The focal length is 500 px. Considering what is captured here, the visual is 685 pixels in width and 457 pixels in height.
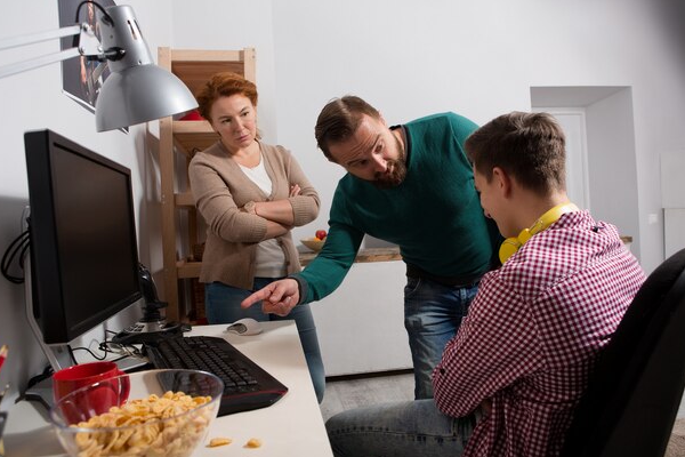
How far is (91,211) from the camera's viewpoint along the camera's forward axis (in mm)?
912

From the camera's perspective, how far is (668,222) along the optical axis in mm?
3996

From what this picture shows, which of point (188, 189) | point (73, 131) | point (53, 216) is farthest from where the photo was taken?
point (188, 189)

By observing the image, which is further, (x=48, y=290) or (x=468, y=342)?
(x=468, y=342)

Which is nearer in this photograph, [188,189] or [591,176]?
[188,189]

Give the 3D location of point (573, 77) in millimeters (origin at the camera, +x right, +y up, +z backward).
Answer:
(1732, 1133, -3775)

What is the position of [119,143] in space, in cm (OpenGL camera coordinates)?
(-74, 28, -167)

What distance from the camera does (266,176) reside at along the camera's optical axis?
70.4 inches

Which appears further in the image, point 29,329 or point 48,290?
point 29,329

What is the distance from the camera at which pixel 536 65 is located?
3.65m

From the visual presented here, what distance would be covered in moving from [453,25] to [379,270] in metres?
1.82

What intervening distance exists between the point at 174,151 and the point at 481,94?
2119 millimetres

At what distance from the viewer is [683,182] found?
3.83 meters

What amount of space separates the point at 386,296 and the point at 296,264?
1.26 metres

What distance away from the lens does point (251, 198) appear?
1686 mm

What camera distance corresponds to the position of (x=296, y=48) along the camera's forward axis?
3.27 metres

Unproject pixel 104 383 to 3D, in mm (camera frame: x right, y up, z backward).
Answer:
(-302, -196, -641)

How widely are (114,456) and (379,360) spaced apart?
253cm

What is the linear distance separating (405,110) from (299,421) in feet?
9.57

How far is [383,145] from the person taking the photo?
1363 mm

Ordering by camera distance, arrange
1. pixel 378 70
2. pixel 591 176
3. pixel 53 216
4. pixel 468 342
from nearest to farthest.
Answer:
pixel 53 216 < pixel 468 342 < pixel 378 70 < pixel 591 176

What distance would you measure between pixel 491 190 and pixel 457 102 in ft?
8.36

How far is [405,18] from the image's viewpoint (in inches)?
134
